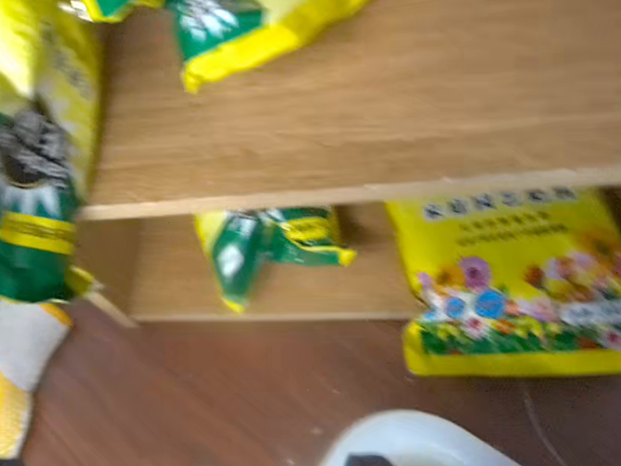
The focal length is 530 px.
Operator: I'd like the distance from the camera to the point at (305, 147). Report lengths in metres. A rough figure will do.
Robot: 0.22
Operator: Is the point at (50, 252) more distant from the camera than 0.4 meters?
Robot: No.
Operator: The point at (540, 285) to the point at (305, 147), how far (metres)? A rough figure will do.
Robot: 0.17
